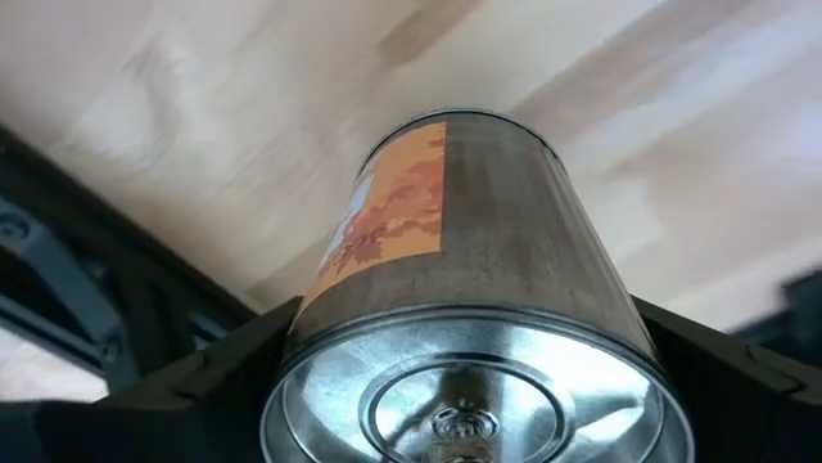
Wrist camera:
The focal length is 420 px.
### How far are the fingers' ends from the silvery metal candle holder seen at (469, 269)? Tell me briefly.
4.5 cm.

